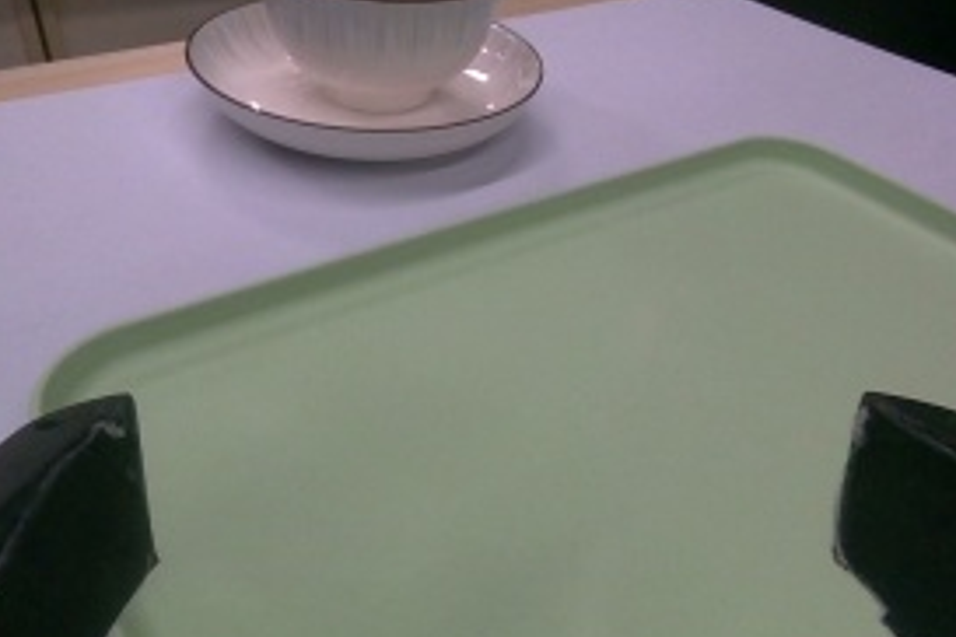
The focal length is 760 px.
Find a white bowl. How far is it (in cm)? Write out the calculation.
Position in the image: (379, 15)
Edges: (278, 33), (485, 33)
Span in pixels = 485 − 278 = 207 px
Actual span ≈ 9.6 cm
Depth = focal length × actual span ÷ span in pixels = 760 × 9.6 ÷ 207 = 35.2 cm
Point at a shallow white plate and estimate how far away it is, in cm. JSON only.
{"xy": [239, 61], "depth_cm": 41.4}
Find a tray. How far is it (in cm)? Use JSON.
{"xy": [499, 432], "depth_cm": 24.0}
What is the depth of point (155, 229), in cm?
31.7
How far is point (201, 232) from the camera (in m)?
0.318
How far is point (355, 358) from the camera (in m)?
0.260
